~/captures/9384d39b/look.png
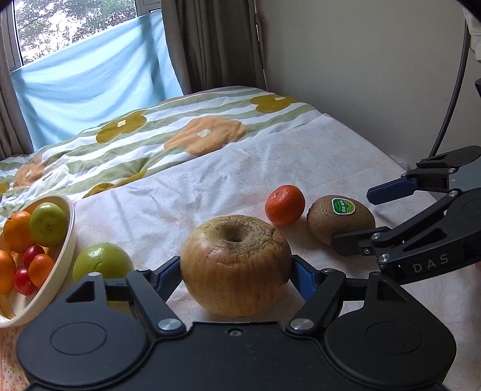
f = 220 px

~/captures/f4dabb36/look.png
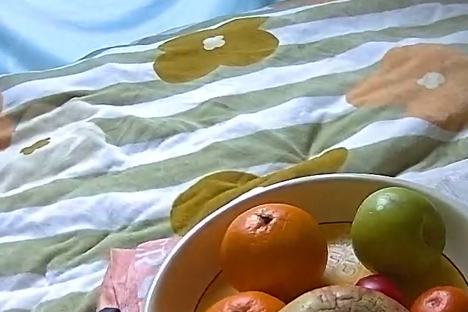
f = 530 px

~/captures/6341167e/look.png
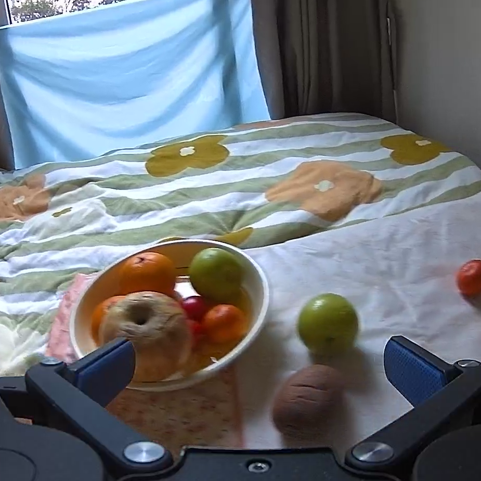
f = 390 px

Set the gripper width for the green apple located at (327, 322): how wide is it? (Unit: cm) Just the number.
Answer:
5.1
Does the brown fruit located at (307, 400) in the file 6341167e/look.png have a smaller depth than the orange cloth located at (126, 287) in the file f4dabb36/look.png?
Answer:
Yes
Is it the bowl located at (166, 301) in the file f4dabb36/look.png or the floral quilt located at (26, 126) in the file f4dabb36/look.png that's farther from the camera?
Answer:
floral quilt
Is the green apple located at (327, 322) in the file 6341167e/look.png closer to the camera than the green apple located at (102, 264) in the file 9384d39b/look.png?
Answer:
No
